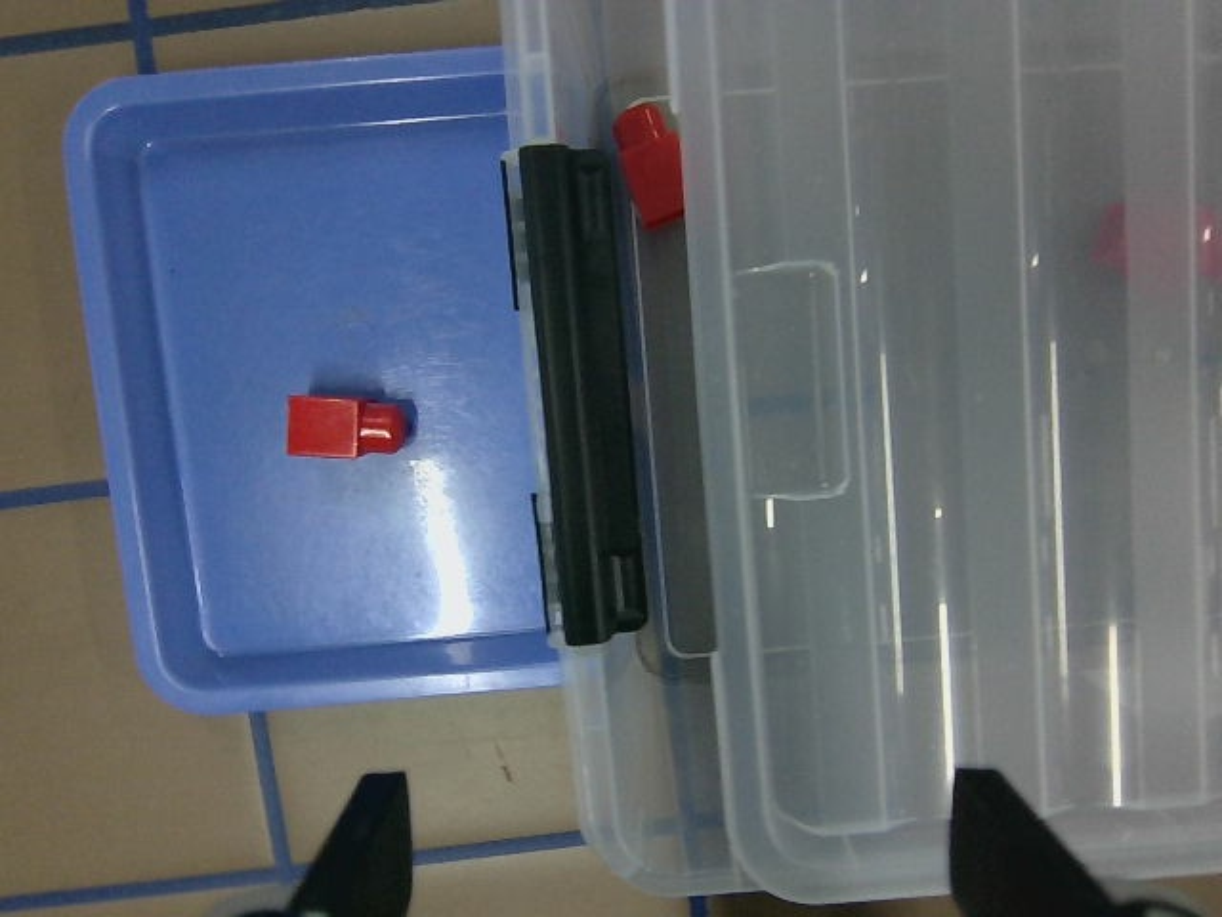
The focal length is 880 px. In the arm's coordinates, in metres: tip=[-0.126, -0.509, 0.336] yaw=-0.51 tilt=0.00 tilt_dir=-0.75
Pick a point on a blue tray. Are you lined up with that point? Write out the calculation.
Blue tray: pixel (291, 228)
Spot straight below the gripper: (648, 566)
Offset right in the image: about -0.187 m
Offset up in the image: about 0.150 m
Image right, in the arm's axes = (cos(yaw), sin(yaw)) = (cos(-0.51), sin(-0.51)) = (0.873, -0.488)
Image up, in the arm's axes = (-sin(yaw), cos(yaw)) = (0.488, 0.873)
Move = offset right * image right + offset up * image up = -0.187 * (0.873, -0.488) + 0.150 * (0.488, 0.873) = (-0.090, 0.222) m
Target = tip + move = (-0.126, -0.509) + (-0.090, 0.222) = (-0.216, -0.287) m
Distance to move = sqrt((-0.090)^2 + 0.222^2) = 0.240 m
Lined up (within 0.02 m)? 0.240 >= 0.02, so no
